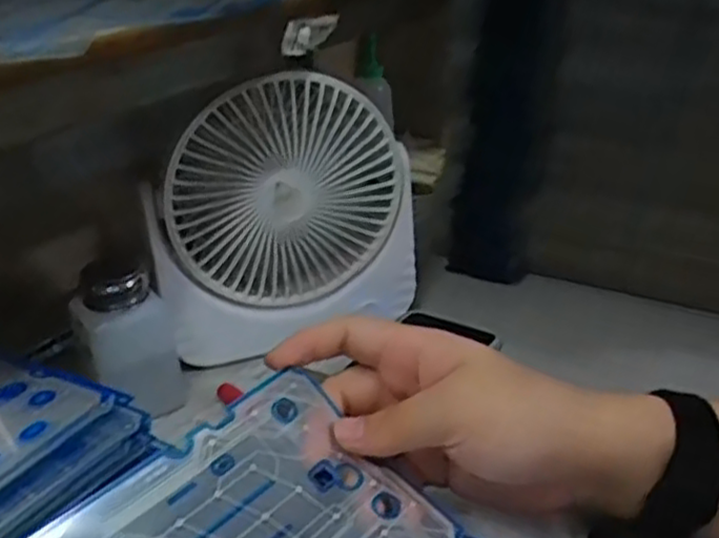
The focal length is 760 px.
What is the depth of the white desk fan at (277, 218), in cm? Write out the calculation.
Edges: (150, 247), (410, 174)
True span: about 18.9 cm
Span in pixels = sqrt((410 - 150)^2 + (247 - 174)^2) = 270 px
Depth = focal length * true span / span in pixels = 760 * 18.9 / 270 = 53.2 cm
